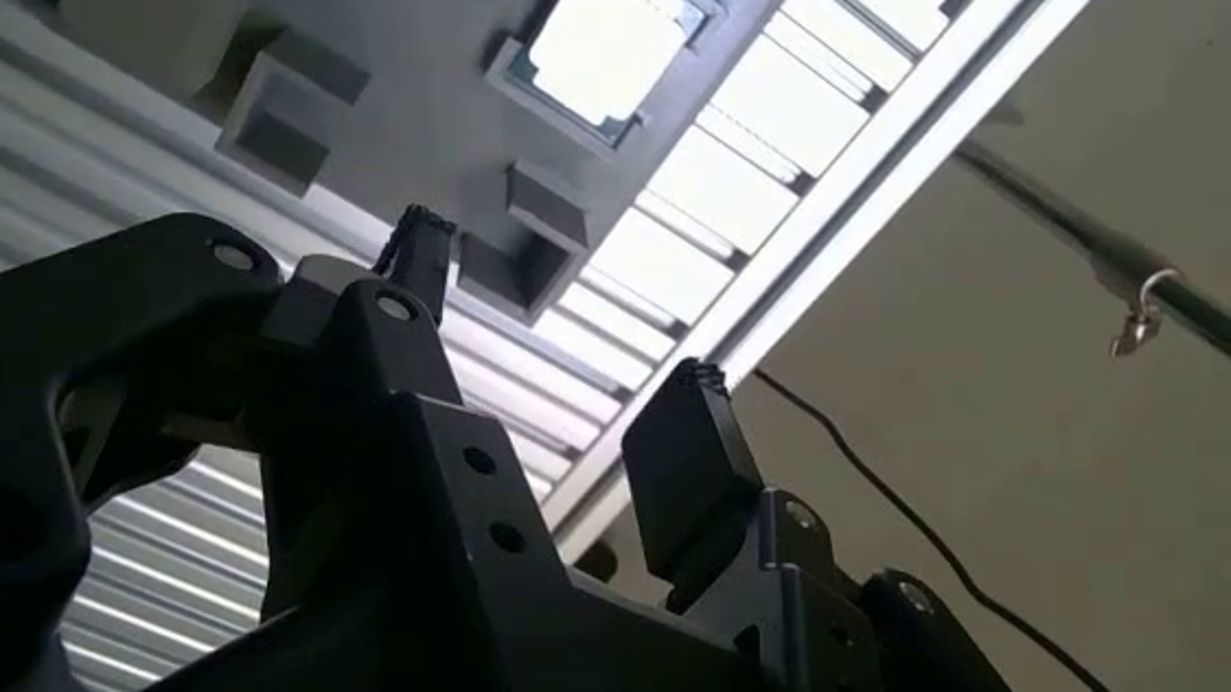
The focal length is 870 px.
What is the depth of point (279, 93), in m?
0.31
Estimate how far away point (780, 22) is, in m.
0.31
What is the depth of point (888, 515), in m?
1.50
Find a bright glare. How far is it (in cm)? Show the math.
Location: (610, 40)
Edge pixels: (557, 7), (660, 77)
Size in the image = sqrt((660 - 557)^2 + (77 - 7)^2) = 125 px
Real size: about 4.2 cm
Depth = focal length * real size / size in the image = 870 * 4.2 / 125 = 29.2 cm
